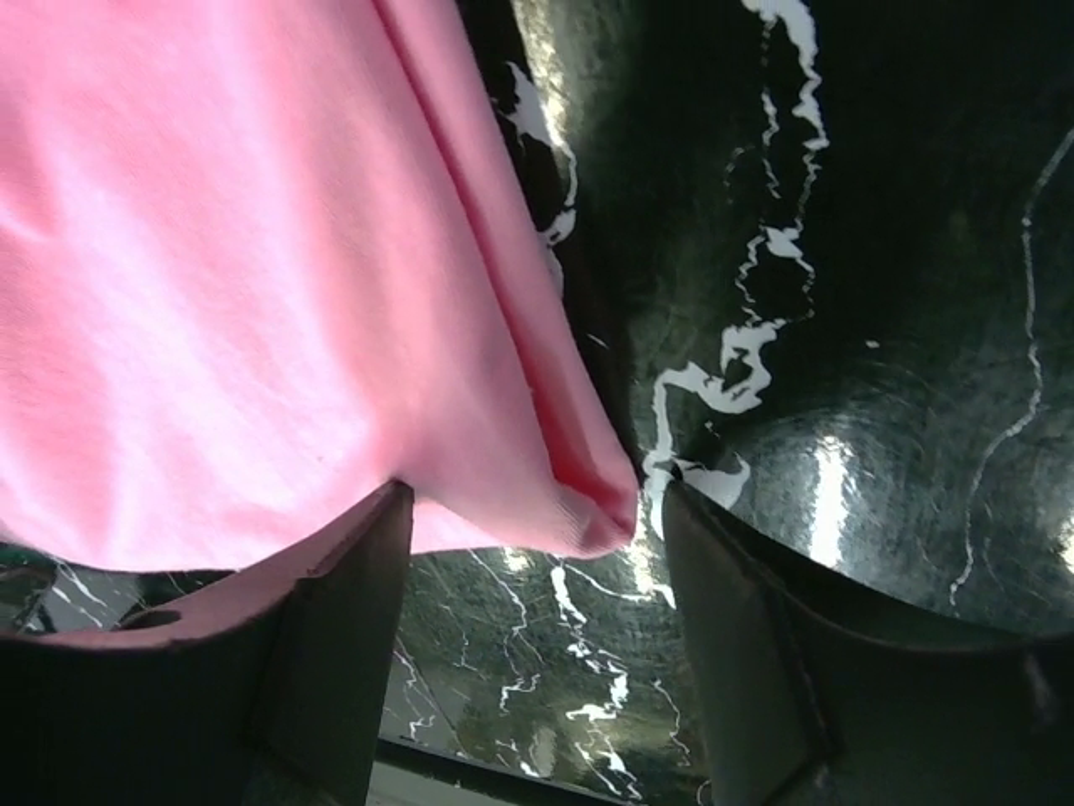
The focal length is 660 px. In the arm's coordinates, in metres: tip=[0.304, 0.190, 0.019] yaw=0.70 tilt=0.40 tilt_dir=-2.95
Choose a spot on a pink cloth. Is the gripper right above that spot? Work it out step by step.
Pink cloth: pixel (277, 294)
Going straight down, the gripper lands at: (536, 495)
Error right in the image ≈ -0.049 m
Error up in the image ≈ 0.048 m
Image right, in the arm's axes = (cos(yaw), sin(yaw)) = (cos(0.70), sin(0.70)) = (0.765, 0.644)
Image up, in the arm's axes = (-sin(yaw), cos(yaw)) = (-0.644, 0.765)
Move = error right × image right + error up × image up = -0.049 × (0.765, 0.644) + 0.048 × (-0.644, 0.765) = (-0.068, 0.005) m
New position = tip + move = (0.304, 0.190) + (-0.068, 0.005) = (0.236, 0.195) m
Distance to move = √((-0.068)² + 0.005²) = 0.068 m
Lined up (within 0.02 m)? 0.068 ≥ 0.02, so no
